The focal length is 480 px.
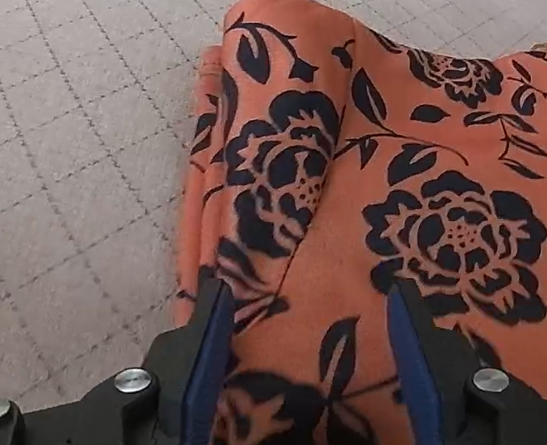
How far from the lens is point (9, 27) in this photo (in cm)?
21.2

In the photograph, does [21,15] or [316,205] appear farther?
[21,15]

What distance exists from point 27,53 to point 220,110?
11.1 centimetres

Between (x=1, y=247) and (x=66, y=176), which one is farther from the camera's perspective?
(x=66, y=176)

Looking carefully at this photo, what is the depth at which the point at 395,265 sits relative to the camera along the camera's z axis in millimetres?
163

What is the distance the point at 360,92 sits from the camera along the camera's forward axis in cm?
21.2

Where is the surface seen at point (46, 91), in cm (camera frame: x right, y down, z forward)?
(-10.6, -5.7, 19.4)

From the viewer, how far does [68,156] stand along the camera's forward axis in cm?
17.9

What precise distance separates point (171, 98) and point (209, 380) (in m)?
0.15

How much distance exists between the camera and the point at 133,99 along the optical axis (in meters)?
0.20

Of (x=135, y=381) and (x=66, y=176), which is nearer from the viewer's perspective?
(x=135, y=381)

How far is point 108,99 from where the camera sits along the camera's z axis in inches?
7.89

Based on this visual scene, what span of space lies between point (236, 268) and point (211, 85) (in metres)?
0.10

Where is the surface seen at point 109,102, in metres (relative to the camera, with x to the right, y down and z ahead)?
(-0.075, -0.052, 0.200)

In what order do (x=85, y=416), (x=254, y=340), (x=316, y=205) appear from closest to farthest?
(x=85, y=416), (x=254, y=340), (x=316, y=205)

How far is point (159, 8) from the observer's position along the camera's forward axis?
0.808ft

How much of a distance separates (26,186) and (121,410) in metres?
0.13

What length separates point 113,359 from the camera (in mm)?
141

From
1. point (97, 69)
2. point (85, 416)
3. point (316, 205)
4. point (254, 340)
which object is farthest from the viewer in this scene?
point (97, 69)

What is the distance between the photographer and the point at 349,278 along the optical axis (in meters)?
0.15

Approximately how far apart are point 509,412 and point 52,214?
0.16 metres

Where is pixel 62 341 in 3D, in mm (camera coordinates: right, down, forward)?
(-69, 40, 140)

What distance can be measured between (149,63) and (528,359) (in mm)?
212
